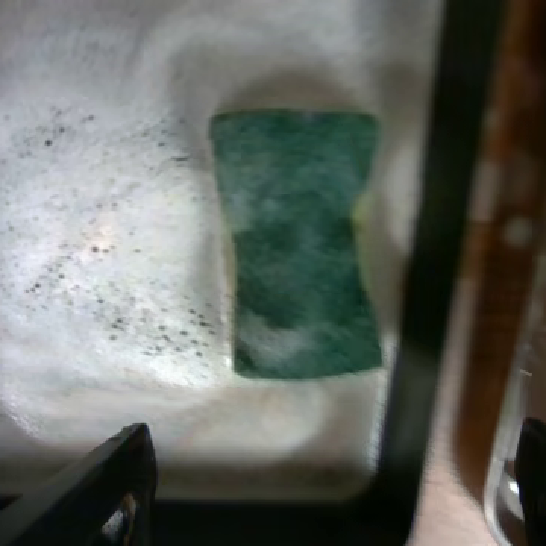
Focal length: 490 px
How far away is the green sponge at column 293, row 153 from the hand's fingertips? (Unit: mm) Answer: 93
